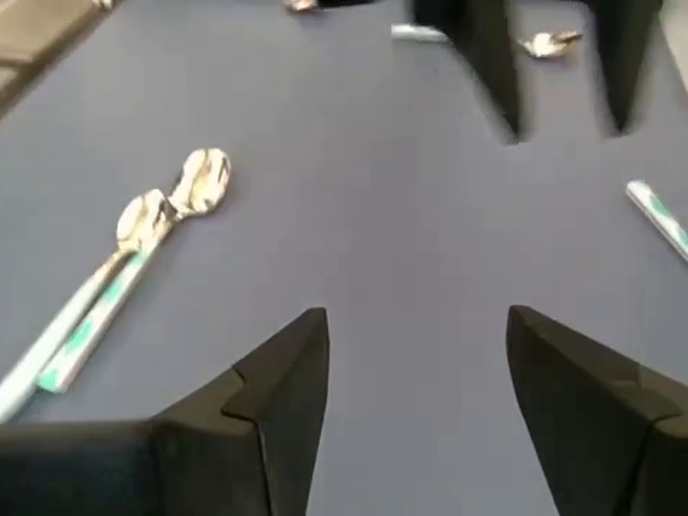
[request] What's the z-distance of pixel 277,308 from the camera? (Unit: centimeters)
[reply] Approximately 27.9 centimeters.
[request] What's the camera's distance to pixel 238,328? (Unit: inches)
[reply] Approximately 10.7 inches.
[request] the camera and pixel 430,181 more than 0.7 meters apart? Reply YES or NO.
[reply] NO.
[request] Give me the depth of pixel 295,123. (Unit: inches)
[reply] Approximately 14.9 inches.
